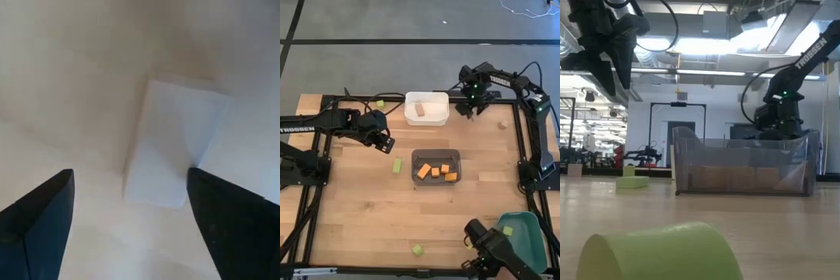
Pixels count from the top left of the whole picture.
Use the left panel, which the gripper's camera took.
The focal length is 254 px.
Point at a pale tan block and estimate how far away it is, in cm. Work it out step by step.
Pixel: (173, 148)
Opposite edges: (136, 133), (205, 151)
Apparent span = √((205 − 136)² + (151 − 133)²) = 71 px
True span ≈ 3.4 cm
Distance from the camera = focal length × true span / apparent span = 254 × 3.4 / 71 = 12.2 cm
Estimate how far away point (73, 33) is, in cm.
9.9
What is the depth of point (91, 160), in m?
0.132
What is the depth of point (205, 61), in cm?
9.8
